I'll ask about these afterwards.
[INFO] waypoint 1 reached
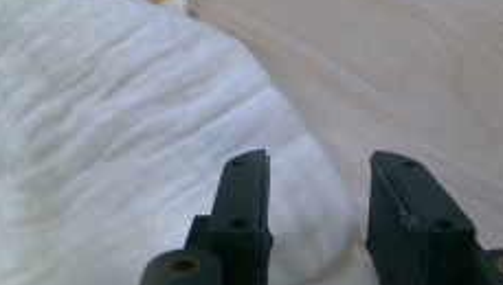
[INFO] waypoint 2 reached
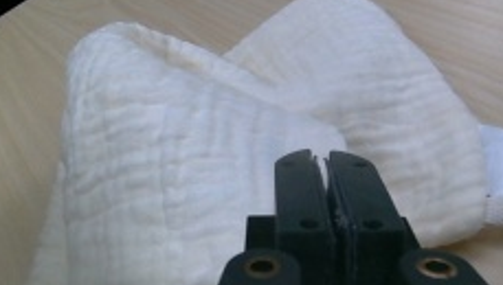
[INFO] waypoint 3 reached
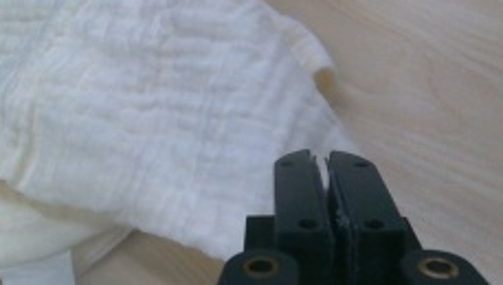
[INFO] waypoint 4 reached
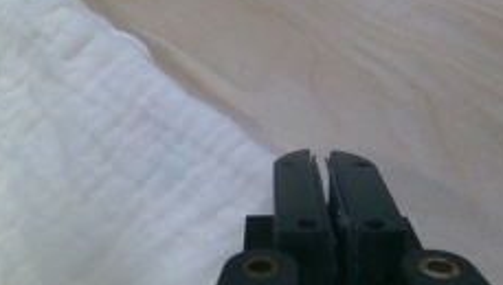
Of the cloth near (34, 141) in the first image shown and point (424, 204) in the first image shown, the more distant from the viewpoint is the cloth near (34, 141) in the first image shown.
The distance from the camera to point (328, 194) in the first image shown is four inches.
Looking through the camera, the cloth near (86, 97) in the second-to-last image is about seven inches away.
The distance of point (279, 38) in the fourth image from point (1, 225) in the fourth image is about four inches.
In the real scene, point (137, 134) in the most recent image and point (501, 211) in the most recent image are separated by four inches, point to point.
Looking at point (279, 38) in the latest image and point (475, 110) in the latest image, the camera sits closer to point (475, 110) in the latest image.
